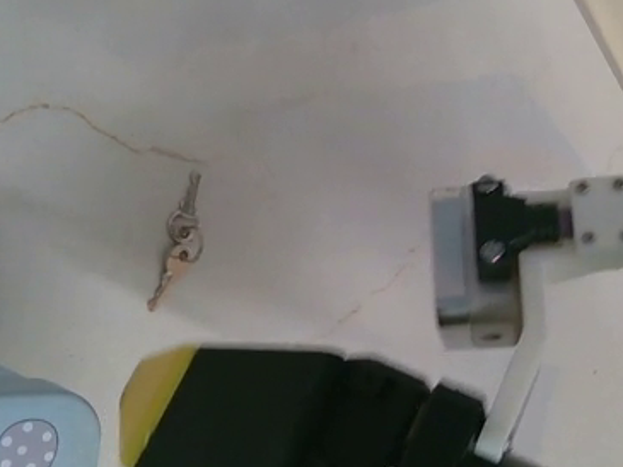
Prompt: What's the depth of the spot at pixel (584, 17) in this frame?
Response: about 55.3 cm

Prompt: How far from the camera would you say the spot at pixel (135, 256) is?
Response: about 26.8 cm

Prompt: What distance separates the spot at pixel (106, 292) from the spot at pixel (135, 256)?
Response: about 1.8 cm

